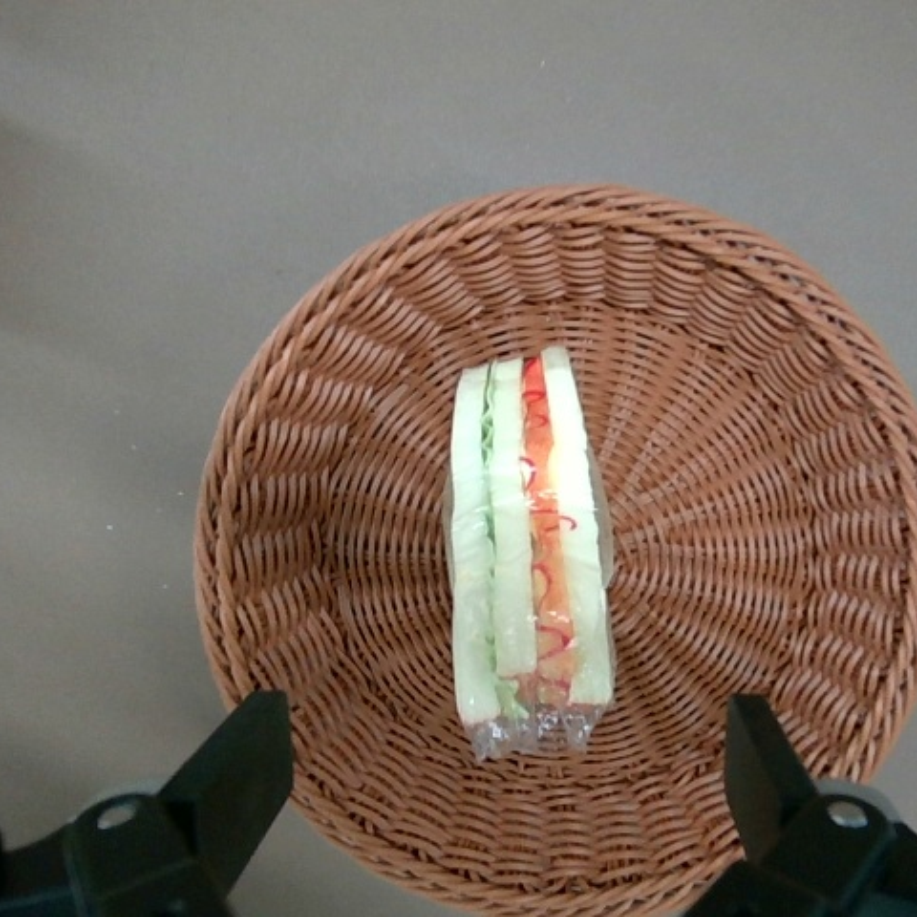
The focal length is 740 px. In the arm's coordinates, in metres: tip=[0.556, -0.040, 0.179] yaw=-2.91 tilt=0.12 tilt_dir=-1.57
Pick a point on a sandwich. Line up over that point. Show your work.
Sandwich: pixel (530, 547)
Going straight down, the gripper lands at: (521, 636)
Gap right in the image ≈ 0.002 m
Gap up in the image ≈ 0.023 m
Image right, in the arm's axes = (cos(yaw), sin(yaw)) = (cos(-2.91), sin(-2.91)) = (-0.973, -0.230)
Image up, in the arm's axes = (-sin(yaw), cos(yaw)) = (0.230, -0.973)
Move = gap right × image right + gap up × image up = 0.002 × (-0.973, -0.230) + 0.023 × (0.230, -0.973) = (0.003, -0.023) m
Target = tip + move = (0.556, -0.040) + (0.003, -0.023) = (0.559, -0.063) m
Distance to move = √(0.003² + (-0.023)²) = 0.023 m
Lined up already (within 0.02 m)? 0.023 ≥ 0.02, so no
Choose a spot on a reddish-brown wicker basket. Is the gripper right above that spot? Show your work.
Reddish-brown wicker basket: pixel (774, 497)
Going straight down, the gripper lands at: (521, 636)
Gap right in the image ≈ 0.109 m
Gap up in the image ≈ 0.030 m
Image right, in the arm's axes = (cos(yaw), sin(yaw)) = (cos(-2.91), sin(-2.91)) = (-0.973, -0.230)
Image up, in the arm's axes = (-sin(yaw), cos(yaw)) = (0.230, -0.973)
Move = gap right × image right + gap up × image up = 0.109 × (-0.973, -0.230) + 0.030 × (0.230, -0.973) = (-0.099, -0.054) m
Target = tip + move = (0.556, -0.040) + (-0.099, -0.054) = (0.457, -0.094) m
Distance to move = √((-0.099)² + (-0.054)²) = 0.113 m
Lined up (within 0.02 m)? 0.113 ≥ 0.02, so no
